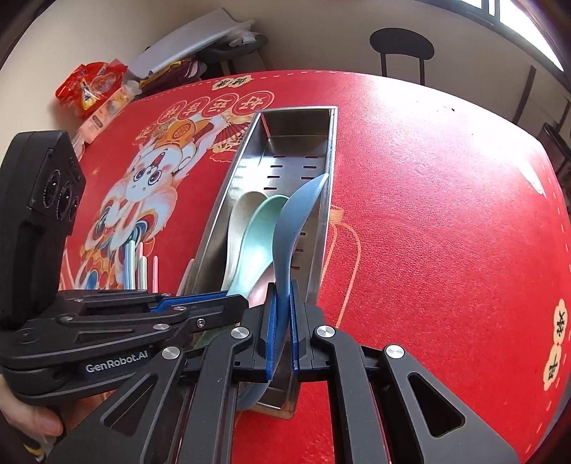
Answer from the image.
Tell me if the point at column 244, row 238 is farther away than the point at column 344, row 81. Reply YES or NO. NO.
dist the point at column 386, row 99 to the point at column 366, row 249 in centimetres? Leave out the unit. 25.5
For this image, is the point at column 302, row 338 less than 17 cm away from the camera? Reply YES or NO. YES.
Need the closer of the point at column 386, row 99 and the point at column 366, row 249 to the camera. point at column 366, row 249
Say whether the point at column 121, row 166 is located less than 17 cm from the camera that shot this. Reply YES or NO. NO.
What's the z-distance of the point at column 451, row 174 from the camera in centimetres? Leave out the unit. 18.8
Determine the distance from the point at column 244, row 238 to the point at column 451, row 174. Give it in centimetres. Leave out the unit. 23.6
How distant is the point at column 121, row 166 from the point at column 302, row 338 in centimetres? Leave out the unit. 46.5
